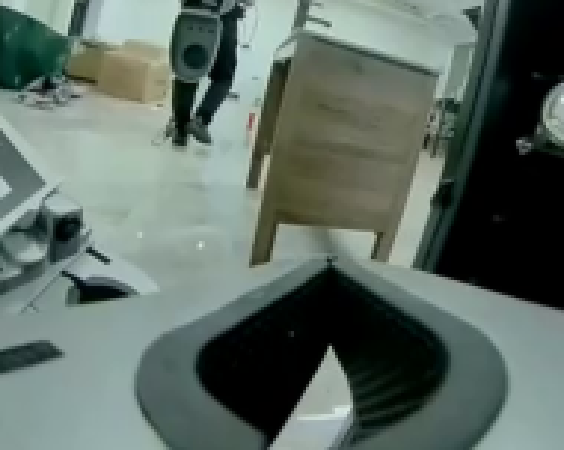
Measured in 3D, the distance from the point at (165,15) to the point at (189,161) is 13.3 feet.
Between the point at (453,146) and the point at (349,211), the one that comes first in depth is the point at (453,146).
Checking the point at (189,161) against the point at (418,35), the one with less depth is the point at (189,161).
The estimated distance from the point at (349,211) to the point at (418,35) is 14.4 feet.
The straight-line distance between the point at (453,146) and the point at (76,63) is 14.3 feet.
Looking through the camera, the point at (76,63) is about 10.4 feet away.
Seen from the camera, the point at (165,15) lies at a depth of 13.8 feet.
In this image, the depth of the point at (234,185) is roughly 5.5 feet.
